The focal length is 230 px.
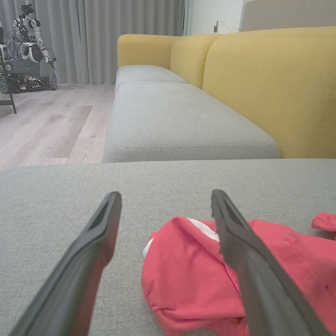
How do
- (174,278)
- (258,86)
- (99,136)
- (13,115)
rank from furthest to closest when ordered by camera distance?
(13,115) → (99,136) → (258,86) → (174,278)

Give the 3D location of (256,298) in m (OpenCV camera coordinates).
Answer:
(0.024, 0.036, 0.061)

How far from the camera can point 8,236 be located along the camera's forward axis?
28.1 cm

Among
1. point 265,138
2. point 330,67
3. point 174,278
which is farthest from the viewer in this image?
point 265,138

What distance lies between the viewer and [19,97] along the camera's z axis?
2537mm

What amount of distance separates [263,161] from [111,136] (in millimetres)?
455

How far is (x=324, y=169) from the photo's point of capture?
48.6 cm

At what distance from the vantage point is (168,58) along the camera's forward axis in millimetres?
2724

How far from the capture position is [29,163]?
1214 mm

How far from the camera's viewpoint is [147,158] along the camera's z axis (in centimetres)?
65.5

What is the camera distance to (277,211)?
33.6 cm

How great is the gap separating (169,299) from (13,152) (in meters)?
1.487

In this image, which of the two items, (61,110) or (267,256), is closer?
(267,256)

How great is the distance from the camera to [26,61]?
2845 mm

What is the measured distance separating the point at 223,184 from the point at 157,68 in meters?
2.281

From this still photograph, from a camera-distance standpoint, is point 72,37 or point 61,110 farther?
point 72,37

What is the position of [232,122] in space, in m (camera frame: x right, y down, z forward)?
(0.231, -0.159, 0.818)

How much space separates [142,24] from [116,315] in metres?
3.864

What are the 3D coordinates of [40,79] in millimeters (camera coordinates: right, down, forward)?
(-1622, -1125, 2899)

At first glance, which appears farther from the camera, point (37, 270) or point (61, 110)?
point (61, 110)

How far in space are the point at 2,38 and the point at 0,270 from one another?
371.1 centimetres

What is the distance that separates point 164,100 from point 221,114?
0.280 m

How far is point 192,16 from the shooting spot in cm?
290.1
